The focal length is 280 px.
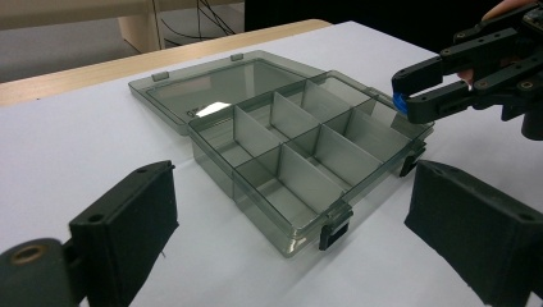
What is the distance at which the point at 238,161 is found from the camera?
10.12 inches

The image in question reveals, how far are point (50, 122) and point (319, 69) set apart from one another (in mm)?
345

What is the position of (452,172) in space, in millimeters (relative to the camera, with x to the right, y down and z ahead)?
(54, 5, 82)

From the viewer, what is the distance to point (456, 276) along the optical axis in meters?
0.198

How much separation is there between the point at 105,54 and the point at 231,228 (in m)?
1.957

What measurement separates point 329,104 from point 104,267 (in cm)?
26.0

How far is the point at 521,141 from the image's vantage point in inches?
13.54

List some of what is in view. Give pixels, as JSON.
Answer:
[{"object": "open compartment box", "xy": [301, 154]}]

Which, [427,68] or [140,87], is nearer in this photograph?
[427,68]

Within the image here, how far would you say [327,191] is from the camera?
0.203 m

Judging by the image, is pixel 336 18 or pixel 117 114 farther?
pixel 336 18

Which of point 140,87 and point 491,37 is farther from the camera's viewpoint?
point 140,87

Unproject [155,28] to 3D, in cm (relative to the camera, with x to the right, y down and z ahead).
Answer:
(-64.1, -69.3, 153.1)

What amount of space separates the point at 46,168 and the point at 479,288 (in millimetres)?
286

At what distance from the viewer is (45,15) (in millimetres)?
1210

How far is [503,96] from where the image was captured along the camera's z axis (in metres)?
0.182

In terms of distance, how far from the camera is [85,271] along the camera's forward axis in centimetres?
6.2

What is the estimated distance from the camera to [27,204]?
20.1 cm
